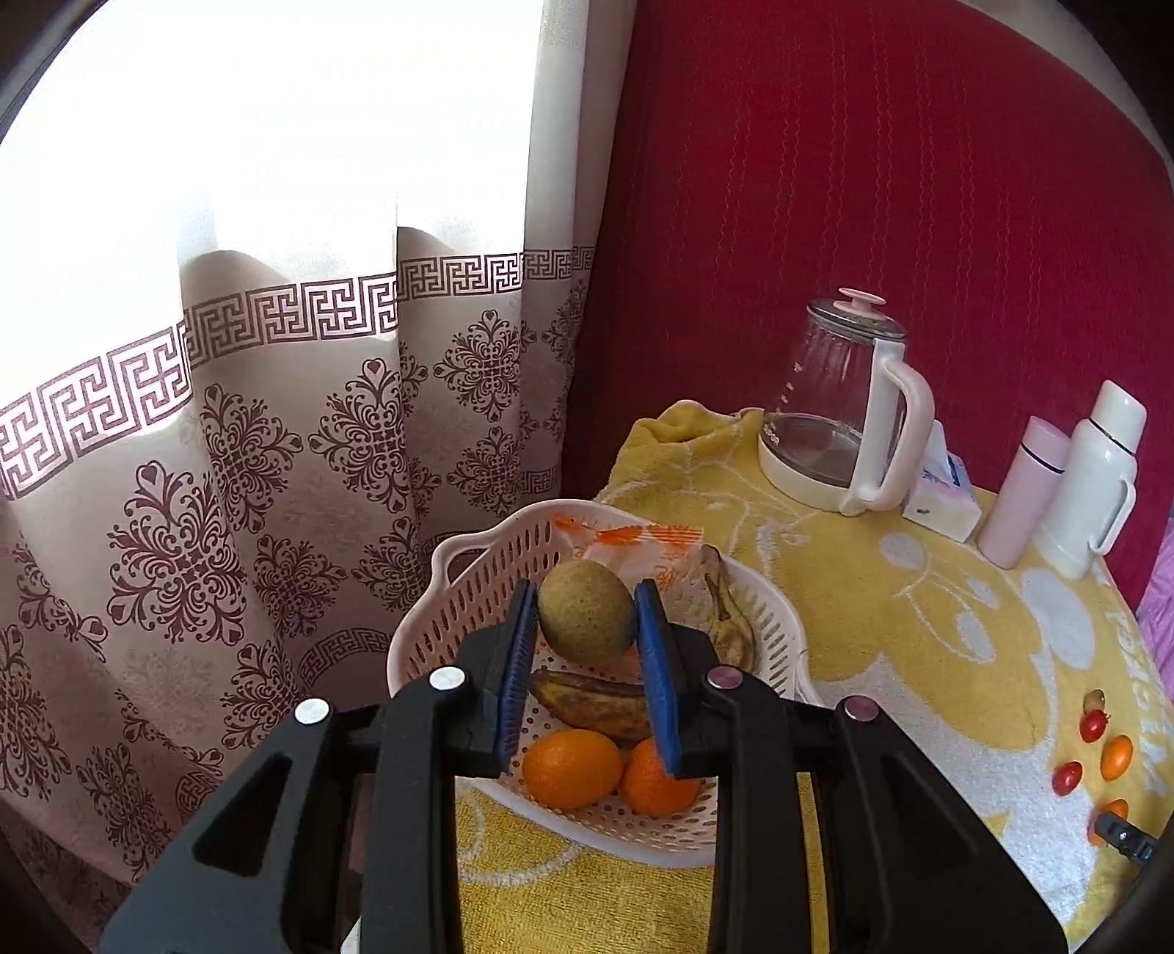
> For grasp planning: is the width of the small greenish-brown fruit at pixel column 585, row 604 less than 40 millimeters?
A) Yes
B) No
A
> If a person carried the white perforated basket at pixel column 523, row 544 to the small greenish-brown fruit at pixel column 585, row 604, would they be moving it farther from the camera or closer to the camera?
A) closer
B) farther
A
